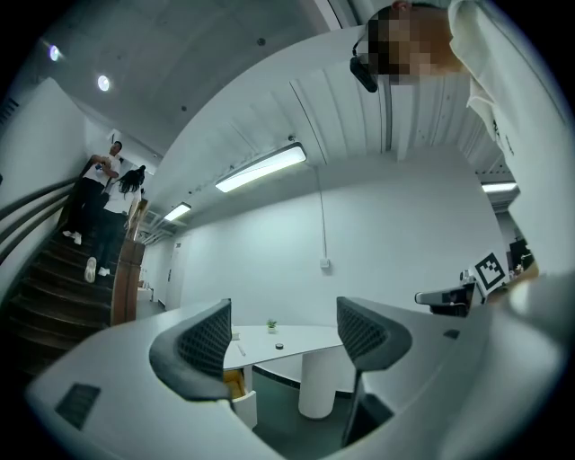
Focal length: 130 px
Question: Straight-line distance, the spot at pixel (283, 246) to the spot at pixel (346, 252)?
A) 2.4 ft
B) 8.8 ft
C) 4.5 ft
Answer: A

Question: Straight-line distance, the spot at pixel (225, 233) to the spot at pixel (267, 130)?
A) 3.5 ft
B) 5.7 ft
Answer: B

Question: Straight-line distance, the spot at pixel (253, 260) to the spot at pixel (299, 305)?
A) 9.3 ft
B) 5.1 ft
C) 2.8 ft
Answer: C

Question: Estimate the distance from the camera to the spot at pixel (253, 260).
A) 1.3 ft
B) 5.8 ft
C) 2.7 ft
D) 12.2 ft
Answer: B

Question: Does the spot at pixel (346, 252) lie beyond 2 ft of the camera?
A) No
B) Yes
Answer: B

